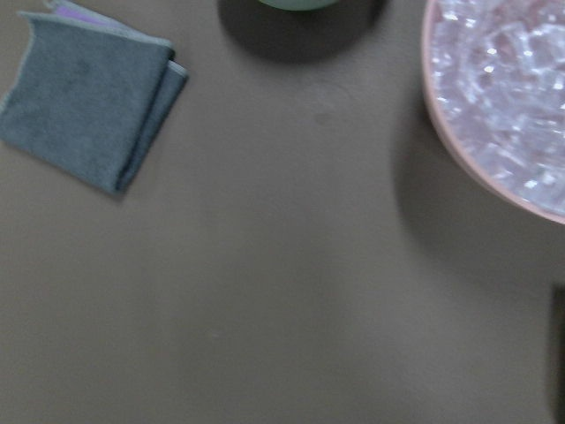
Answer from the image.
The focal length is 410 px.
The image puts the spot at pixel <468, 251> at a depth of 0.300m.
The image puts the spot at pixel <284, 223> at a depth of 0.319m.
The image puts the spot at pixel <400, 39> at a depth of 0.311m.
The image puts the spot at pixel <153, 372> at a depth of 0.329m.
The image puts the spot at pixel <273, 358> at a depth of 0.316m.
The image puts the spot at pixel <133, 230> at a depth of 0.336m.
